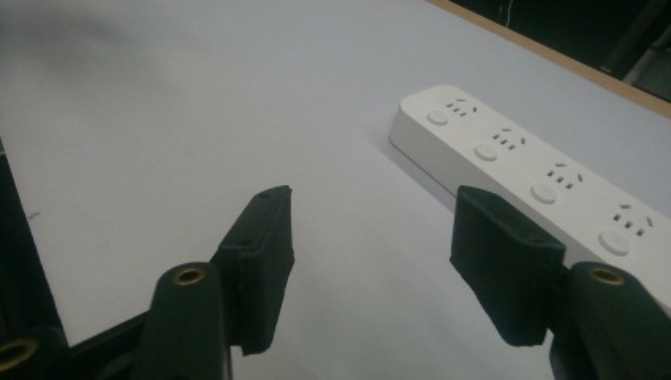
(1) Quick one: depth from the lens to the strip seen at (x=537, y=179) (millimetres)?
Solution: Roughly 207 millimetres.
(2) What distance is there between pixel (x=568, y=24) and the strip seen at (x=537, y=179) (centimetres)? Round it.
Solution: roughly 169 centimetres
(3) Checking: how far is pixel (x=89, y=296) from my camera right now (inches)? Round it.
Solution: Estimated at 6 inches.
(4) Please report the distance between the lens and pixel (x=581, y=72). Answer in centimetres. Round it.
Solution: I'd estimate 43 centimetres.
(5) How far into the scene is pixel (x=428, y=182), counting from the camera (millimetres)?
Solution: About 239 millimetres from the camera.
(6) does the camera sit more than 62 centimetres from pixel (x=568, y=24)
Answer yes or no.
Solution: yes
